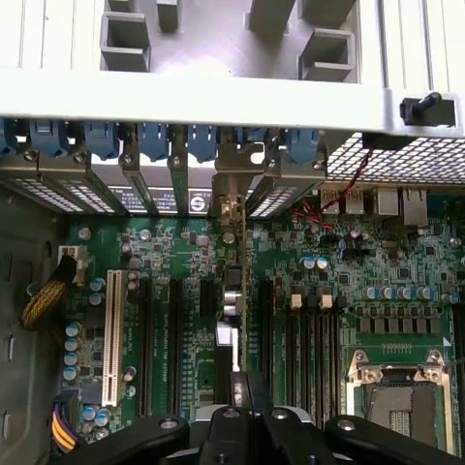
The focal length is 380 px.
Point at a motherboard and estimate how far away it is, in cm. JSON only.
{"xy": [354, 297], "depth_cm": 27.2}
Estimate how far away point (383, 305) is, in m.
0.272
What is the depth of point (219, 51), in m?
0.308
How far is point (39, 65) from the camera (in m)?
0.301
